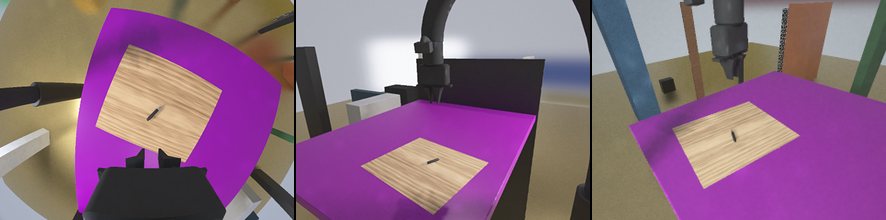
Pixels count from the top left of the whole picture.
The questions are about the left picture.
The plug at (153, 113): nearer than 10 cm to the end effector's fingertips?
no
